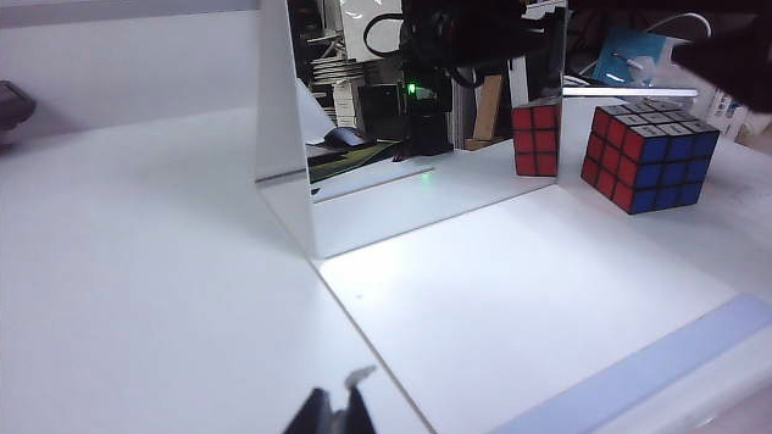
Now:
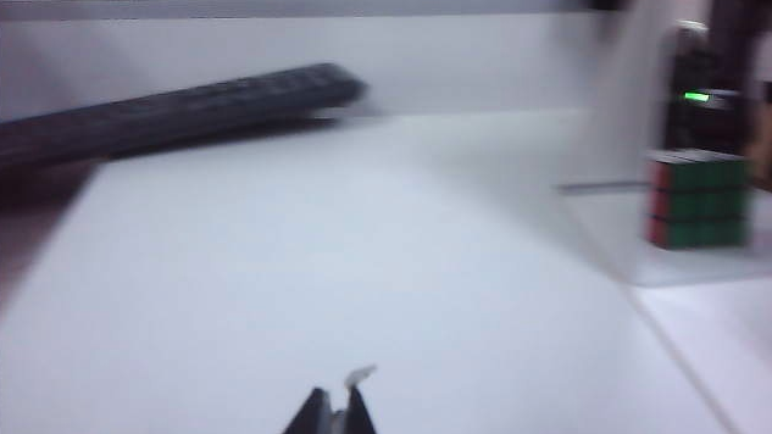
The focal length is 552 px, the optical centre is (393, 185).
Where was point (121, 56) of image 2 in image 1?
out of view
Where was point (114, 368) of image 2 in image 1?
out of view
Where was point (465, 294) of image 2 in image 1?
[135, 309]
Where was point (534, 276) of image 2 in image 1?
[215, 274]
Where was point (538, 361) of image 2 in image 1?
[202, 358]
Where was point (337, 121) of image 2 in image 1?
[16, 145]
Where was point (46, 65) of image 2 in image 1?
out of view
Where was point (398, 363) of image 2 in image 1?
[42, 402]
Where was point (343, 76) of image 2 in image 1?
[6, 94]
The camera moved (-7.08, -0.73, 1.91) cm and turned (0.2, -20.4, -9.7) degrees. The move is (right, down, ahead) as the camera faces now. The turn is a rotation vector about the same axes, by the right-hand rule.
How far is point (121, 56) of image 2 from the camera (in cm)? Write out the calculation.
Match in image 1: out of view, so can't triangulate
Depth by eye ≈ 54.1 cm
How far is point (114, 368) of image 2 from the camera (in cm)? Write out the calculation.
Match in image 1: out of view, so can't triangulate
Depth by eye ≈ 24.0 cm
